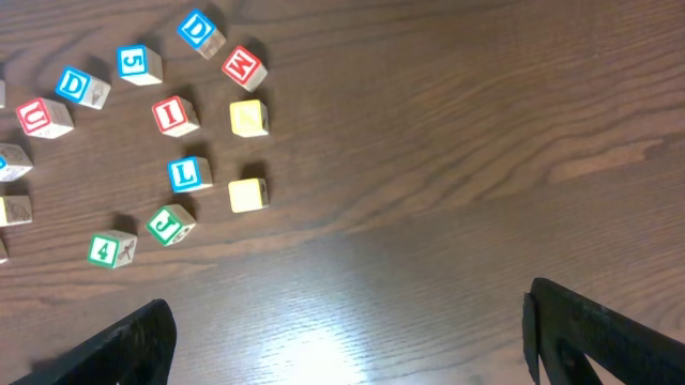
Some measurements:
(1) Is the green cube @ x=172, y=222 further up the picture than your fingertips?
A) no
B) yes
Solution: B
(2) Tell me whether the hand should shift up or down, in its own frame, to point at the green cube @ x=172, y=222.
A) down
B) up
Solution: A
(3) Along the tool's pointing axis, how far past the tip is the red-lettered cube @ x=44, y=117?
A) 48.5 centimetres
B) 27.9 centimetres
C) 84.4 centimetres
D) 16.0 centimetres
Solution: B
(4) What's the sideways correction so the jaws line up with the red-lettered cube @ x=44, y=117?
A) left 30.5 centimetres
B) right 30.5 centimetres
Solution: A
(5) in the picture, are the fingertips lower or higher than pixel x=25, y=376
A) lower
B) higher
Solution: B
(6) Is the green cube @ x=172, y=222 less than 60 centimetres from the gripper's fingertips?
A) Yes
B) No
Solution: A
